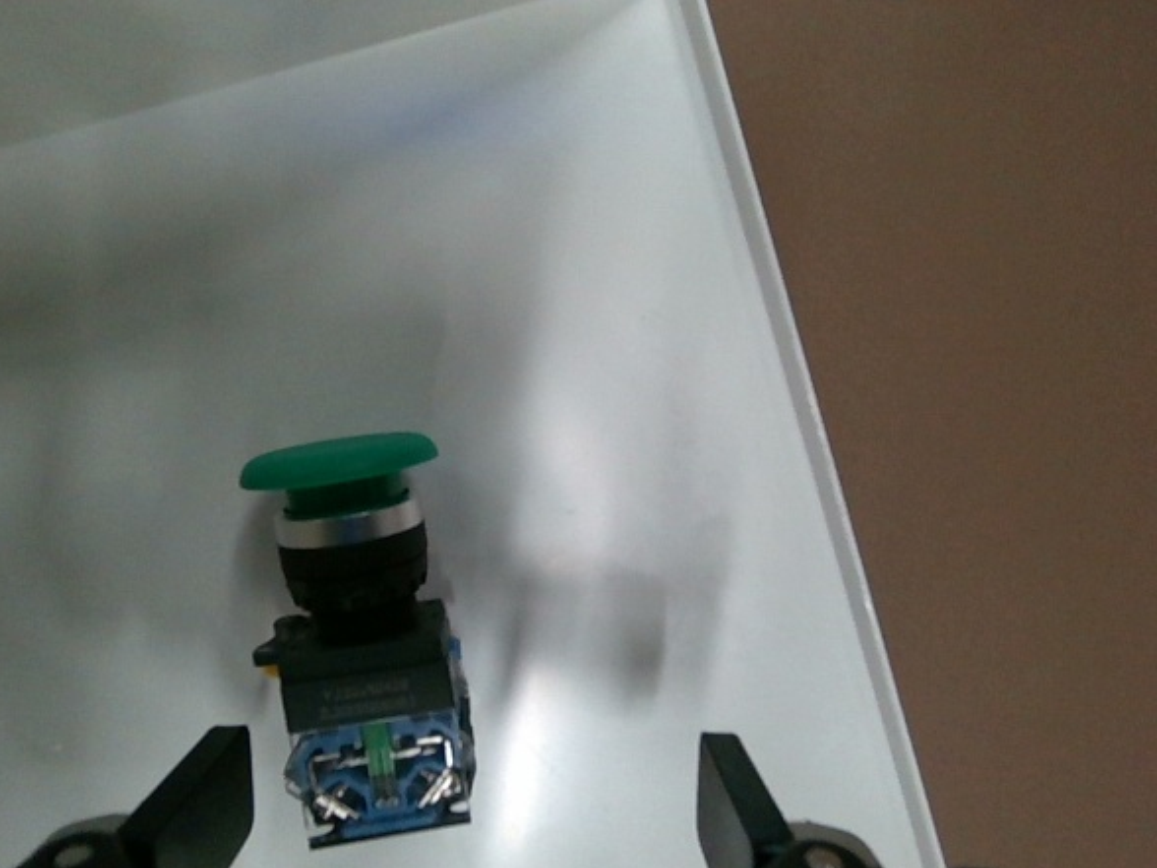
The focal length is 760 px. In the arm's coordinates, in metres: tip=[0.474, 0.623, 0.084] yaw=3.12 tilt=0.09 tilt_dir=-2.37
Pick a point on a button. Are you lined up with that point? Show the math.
Button: pixel (357, 620)
Going straight down, the gripper lands at: (482, 750)
Offset right in the picture ≈ -0.025 m
Offset up in the picture ≈ 0.031 m
Picture right, in the arm's axes = (cos(yaw), sin(yaw)) = (cos(3.12), sin(3.12)) = (-1.000, 0.022)
Picture up, in the arm's axes = (-sin(yaw), cos(yaw)) = (-0.022, -1.000)
Move = offset right × picture right + offset up × picture up = -0.025 × (-1.000, 0.022) + 0.031 × (-0.022, -1.000) = (0.024, -0.032) m
Goal = tip + move = (0.474, 0.623) + (0.024, -0.032) = (0.498, 0.591) m
Distance to move = √(0.024² + (-0.032)²) = 0.040 m
Lined up (within 0.02 m)? 0.040 ≥ 0.02, so no
